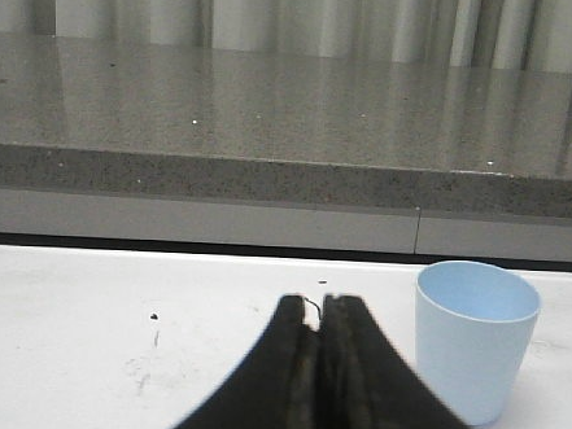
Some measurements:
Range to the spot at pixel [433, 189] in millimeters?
568 millimetres

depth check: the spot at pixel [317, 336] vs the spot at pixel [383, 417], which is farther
The spot at pixel [317, 336]

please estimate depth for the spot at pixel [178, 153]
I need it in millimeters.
569 millimetres

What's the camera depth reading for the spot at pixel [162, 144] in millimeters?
590 millimetres

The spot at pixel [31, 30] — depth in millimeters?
1155 millimetres

